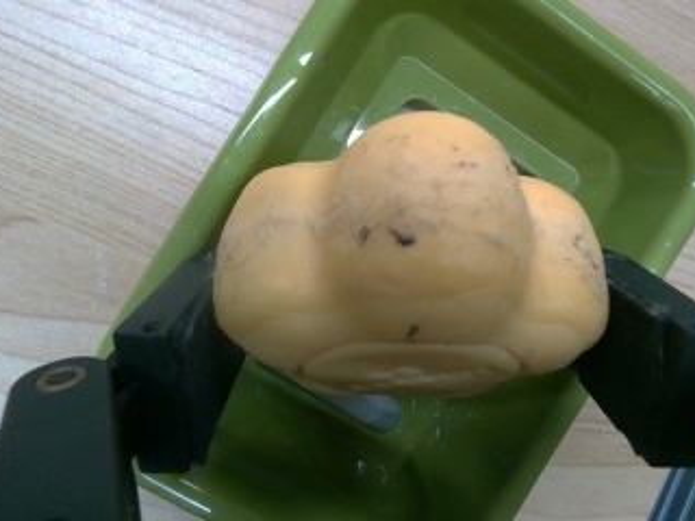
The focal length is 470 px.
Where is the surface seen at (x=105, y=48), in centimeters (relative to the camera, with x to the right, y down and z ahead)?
(-6.1, -5.4, 12.2)

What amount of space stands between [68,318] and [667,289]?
13.5 cm

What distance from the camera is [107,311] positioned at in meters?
0.125

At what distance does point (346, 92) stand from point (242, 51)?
3.3 cm

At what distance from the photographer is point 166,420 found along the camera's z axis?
0.235ft

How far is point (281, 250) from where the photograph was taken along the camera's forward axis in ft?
0.210

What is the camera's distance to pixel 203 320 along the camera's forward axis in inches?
2.97

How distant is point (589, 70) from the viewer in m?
0.109

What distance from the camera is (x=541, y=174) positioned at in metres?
0.127

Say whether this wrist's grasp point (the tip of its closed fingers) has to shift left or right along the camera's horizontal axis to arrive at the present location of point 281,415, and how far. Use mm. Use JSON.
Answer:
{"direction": "left", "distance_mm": 31}

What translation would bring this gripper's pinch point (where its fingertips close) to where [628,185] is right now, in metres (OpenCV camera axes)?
(0.059, -0.028, 0.009)

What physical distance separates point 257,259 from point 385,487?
0.255 feet

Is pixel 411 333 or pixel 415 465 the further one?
pixel 415 465

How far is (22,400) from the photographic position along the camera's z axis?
0.207ft

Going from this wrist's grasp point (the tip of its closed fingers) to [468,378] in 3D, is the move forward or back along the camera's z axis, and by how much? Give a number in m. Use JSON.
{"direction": "back", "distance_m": 0.044}

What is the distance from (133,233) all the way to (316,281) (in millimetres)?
81

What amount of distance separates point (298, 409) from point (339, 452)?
14mm

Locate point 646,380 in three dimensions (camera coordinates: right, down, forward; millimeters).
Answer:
(48, 19, 72)

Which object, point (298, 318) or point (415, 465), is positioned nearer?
point (298, 318)

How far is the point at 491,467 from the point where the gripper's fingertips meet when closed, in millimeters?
47

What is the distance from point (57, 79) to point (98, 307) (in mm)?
58

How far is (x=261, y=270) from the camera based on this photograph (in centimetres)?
6.4

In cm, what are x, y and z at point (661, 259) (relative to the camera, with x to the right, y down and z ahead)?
(7.5, 0.0, 10.8)

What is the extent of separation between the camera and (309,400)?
11.1cm

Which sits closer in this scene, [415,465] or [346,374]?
[346,374]
